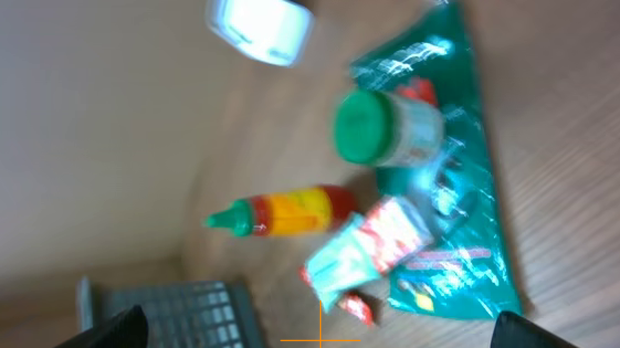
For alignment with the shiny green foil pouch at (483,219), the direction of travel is right.
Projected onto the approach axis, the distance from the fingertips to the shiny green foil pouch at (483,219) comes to 8 inches.
